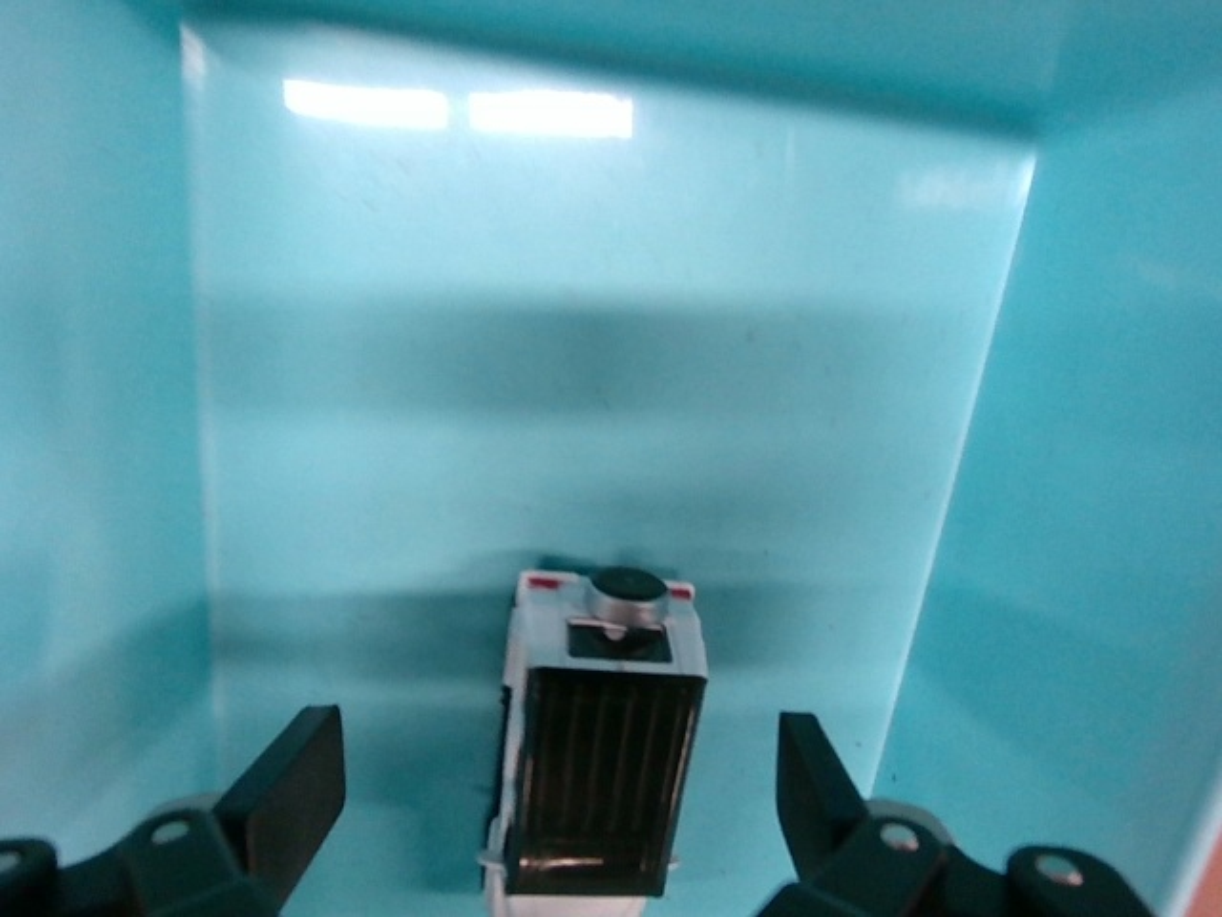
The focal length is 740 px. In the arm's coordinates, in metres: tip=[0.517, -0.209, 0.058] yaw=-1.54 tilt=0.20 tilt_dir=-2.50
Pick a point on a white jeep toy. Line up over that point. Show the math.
White jeep toy: at (602, 742)
Spot straight below the gripper: (563, 694)
Error right in the picture ≈ 0.009 m
Error up in the picture ≈ -0.014 m
Picture right, in the arm's axes = (cos(yaw), sin(yaw)) = (cos(-1.54), sin(-1.54)) = (0.031, -1.000)
Picture up, in the arm's axes = (-sin(yaw), cos(yaw)) = (1.000, 0.031)
Move = error right × picture right + error up × picture up = 0.009 × (0.031, -1.000) + (-0.014) × (1.000, 0.031) = (-0.014, -0.009) m
New position = tip + move = (0.517, -0.209) + (-0.014, -0.009) = (0.503, -0.218) m
Distance to move = √((-0.014)² + (-0.009)²) = 0.017 m
Lined up already (within 0.02 m)? 0.017 < 0.02, so yes
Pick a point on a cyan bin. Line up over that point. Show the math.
Cyan bin: at (115, 383)
Spot straight below the gripper: (563, 694)
Error right in the picture ≈ -0.094 m
Error up in the picture ≈ 0.076 m
Picture right, in the arm's axes = (cos(yaw), sin(yaw)) = (cos(-1.54), sin(-1.54)) = (0.031, -1.000)
Picture up, in the arm's axes = (-sin(yaw), cos(yaw)) = (1.000, 0.031)
Move = error right × picture right + error up × picture up = -0.094 × (0.031, -1.000) + 0.076 × (1.000, 0.031) = (0.073, 0.096) m
New position = tip + move = (0.517, -0.209) + (0.073, 0.096) = (0.590, -0.113) m
Distance to move = √(0.073² + 0.096²) = 0.121 m
Lined up already (within 0.02 m)? 0.121 ≥ 0.02, so no
